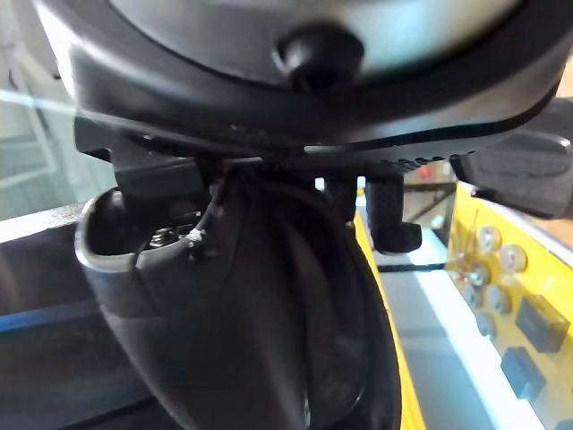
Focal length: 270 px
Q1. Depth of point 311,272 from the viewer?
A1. About 8.6 centimetres from the camera.

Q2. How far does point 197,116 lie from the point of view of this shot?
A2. Depth: 5.5 centimetres.

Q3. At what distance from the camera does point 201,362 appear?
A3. The depth is 6.5 centimetres.

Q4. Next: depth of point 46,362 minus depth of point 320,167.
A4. 6.7 centimetres farther.

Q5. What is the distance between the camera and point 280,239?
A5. Looks like 8.3 centimetres.

